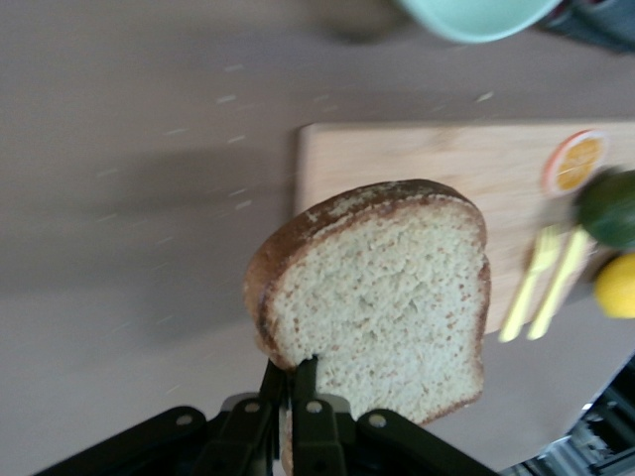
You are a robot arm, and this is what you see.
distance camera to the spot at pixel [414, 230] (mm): 137
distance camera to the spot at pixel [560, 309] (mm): 483
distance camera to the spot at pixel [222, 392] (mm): 351
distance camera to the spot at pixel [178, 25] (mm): 188
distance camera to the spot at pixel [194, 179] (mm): 234
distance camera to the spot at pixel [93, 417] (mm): 315
